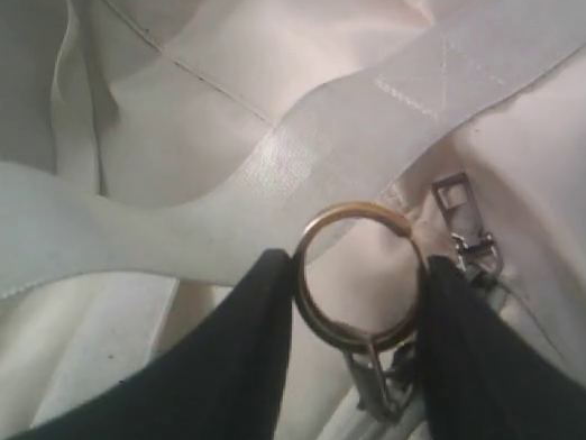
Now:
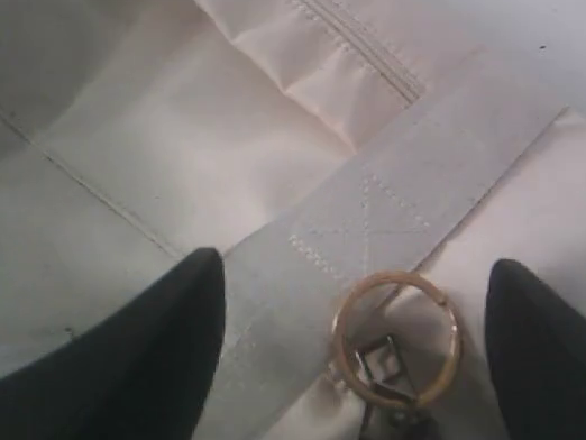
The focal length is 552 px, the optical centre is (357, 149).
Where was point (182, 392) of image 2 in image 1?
on the gripper
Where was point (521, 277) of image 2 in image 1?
on the gripper
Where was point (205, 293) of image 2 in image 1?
on the gripper
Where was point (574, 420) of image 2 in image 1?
on the gripper
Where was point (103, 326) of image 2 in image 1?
on the gripper
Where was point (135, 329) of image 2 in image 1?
on the gripper
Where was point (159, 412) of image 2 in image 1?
on the gripper
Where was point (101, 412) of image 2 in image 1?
on the gripper
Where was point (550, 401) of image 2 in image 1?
on the gripper
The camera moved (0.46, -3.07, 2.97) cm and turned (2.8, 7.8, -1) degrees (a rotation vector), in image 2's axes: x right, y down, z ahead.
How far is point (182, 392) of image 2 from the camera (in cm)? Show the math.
In image 1: it moves with the camera, so can't triangulate
Depth by eye ≈ 9.6 cm
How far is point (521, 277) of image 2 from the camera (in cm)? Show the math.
In image 1: it moves with the camera, so can't triangulate
Depth by eye ≈ 10.7 cm
